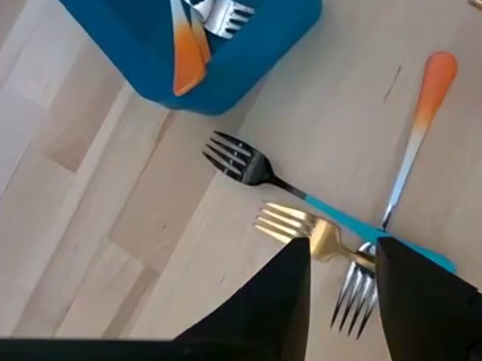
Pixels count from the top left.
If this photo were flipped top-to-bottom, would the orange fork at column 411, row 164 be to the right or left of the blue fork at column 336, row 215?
Right.
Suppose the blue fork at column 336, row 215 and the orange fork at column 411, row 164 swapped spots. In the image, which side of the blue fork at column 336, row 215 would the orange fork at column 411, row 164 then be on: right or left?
Left.
